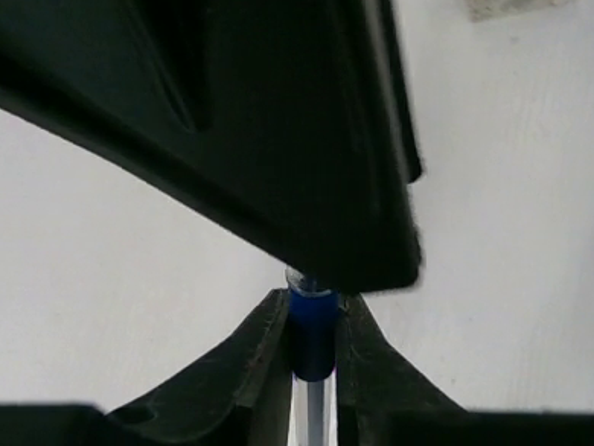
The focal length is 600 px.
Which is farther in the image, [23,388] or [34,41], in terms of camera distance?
[23,388]

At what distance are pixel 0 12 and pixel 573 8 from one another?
1.022 ft

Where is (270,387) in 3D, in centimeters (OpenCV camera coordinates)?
(-0.4, 2.8, 10.0)

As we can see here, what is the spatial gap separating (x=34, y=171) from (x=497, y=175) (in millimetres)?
331

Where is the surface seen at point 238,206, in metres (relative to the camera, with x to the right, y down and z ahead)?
(-0.007, -0.002, 0.075)

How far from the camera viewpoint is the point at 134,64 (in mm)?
67

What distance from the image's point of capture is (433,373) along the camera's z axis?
300 millimetres

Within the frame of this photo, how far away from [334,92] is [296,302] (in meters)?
0.07

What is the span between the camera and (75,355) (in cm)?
40.1

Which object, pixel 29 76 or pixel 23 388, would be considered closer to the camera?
pixel 29 76

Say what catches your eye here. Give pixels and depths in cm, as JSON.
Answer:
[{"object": "thin blue pen", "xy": [309, 379], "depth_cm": 13.5}]

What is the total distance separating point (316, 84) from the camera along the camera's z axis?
6.3 cm

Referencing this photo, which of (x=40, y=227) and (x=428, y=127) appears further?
(x=40, y=227)

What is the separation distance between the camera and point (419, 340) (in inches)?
12.05

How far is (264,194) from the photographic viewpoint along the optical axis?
0.07 metres

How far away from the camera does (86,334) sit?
1.313 ft

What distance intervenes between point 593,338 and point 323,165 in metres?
0.25

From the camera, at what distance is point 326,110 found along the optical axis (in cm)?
6.5
